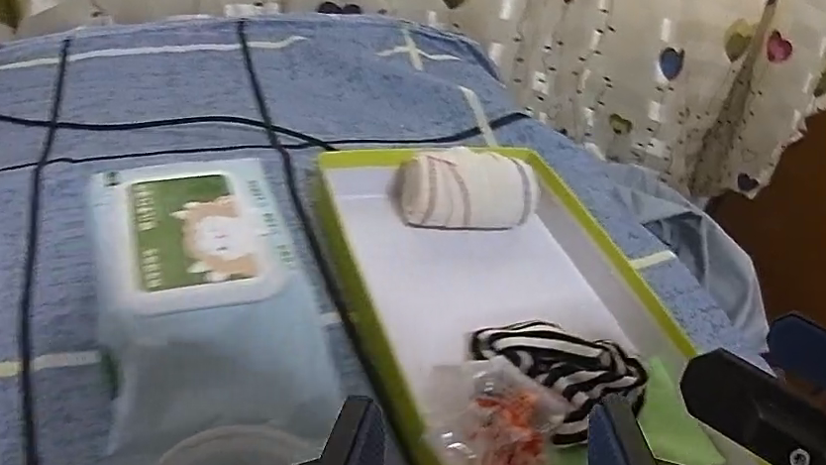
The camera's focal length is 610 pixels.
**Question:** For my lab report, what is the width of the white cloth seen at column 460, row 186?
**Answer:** Roughly 47 mm.

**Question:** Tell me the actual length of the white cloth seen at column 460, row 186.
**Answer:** Roughly 84 mm.

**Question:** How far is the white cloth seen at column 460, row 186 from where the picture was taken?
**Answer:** Roughly 350 mm.

